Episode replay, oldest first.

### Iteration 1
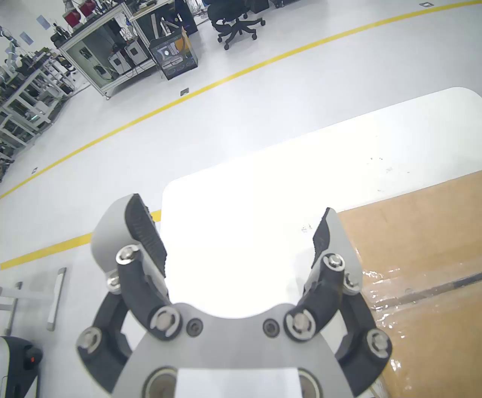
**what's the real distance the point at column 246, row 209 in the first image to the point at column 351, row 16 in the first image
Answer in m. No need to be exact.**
about 2.9 meters


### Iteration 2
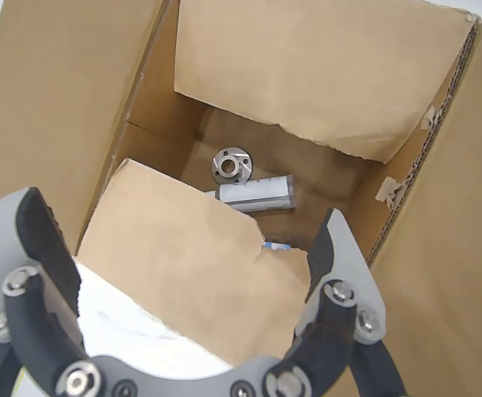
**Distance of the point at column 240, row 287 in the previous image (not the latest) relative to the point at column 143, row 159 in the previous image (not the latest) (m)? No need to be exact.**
about 1.8 meters

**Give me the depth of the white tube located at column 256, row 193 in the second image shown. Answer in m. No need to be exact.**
about 0.3 meters


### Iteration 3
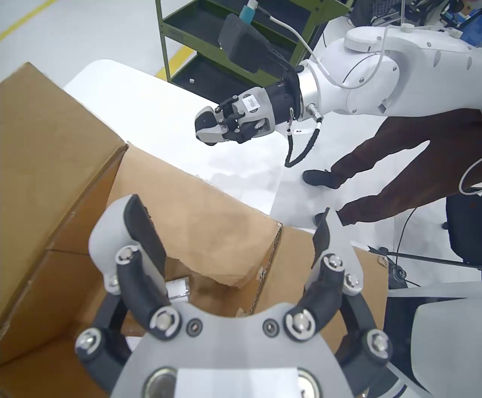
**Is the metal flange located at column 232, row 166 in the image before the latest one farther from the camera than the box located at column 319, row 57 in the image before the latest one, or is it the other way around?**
the metal flange


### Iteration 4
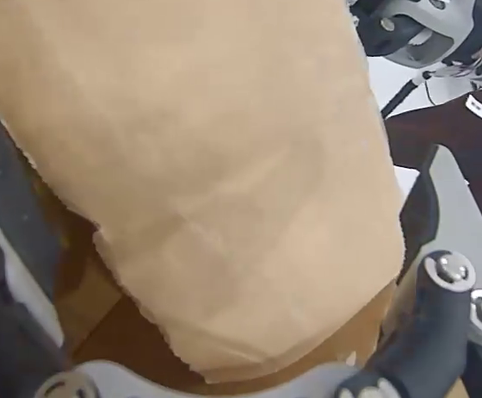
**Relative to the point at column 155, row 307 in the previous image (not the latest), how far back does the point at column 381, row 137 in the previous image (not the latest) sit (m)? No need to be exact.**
about 0.7 meters

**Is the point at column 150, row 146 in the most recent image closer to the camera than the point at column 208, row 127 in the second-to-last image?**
yes

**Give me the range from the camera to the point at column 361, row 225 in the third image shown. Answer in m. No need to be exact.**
about 1.2 meters

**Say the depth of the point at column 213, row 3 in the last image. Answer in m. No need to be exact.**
about 0.1 meters

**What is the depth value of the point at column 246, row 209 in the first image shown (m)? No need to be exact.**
about 0.5 meters

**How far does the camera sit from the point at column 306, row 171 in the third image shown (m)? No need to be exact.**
about 1.2 meters

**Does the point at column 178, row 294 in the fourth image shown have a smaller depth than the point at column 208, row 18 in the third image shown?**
yes

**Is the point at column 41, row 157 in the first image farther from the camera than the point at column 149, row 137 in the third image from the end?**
yes

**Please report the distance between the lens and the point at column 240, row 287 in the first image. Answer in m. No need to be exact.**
about 0.4 meters

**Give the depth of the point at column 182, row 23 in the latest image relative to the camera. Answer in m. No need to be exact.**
about 0.1 meters

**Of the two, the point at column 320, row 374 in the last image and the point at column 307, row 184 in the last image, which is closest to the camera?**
the point at column 320, row 374 in the last image

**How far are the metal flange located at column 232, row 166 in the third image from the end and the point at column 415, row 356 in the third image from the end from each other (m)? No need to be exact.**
about 0.3 meters

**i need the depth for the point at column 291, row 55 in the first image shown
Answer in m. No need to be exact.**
about 1.8 meters

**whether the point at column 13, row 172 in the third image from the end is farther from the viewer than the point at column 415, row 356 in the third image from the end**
yes

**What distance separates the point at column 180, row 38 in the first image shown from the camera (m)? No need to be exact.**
about 2.1 meters

